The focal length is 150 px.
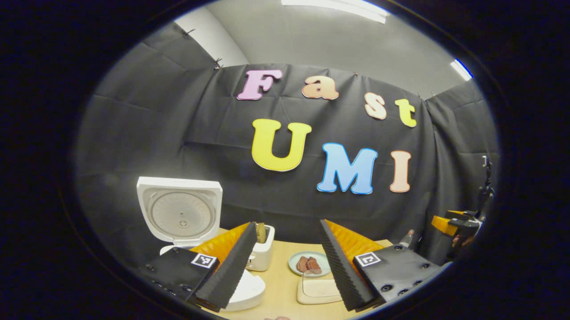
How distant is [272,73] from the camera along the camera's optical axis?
2.872ft

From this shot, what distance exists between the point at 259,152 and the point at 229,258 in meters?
0.754

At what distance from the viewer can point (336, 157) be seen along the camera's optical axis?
0.763 meters

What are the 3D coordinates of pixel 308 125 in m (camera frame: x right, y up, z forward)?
(0.136, 0.245, 0.806)

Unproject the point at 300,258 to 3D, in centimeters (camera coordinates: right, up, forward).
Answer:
(7.4, -54.2, 53.7)

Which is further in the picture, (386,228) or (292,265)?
(386,228)

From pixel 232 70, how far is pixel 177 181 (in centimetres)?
114.9

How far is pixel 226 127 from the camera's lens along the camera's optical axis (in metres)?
0.834

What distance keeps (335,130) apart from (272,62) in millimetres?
2359

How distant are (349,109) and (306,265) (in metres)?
1.016

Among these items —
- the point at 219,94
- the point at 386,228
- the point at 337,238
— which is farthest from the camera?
the point at 219,94

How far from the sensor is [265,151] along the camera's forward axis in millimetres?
804

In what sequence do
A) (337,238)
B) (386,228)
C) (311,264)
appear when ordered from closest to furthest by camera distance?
1. (337,238)
2. (311,264)
3. (386,228)

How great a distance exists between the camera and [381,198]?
698 millimetres

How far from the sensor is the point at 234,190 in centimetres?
79.4

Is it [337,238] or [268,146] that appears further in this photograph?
[268,146]

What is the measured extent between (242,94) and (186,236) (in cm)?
99.2

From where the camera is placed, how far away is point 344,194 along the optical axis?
74.0 cm

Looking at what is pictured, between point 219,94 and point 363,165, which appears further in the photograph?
point 219,94

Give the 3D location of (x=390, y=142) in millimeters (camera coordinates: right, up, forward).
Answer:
(677, 143, 721)

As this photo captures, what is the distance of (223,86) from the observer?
0.882 meters

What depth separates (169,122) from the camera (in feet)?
2.125

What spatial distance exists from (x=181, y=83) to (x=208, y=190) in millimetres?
922
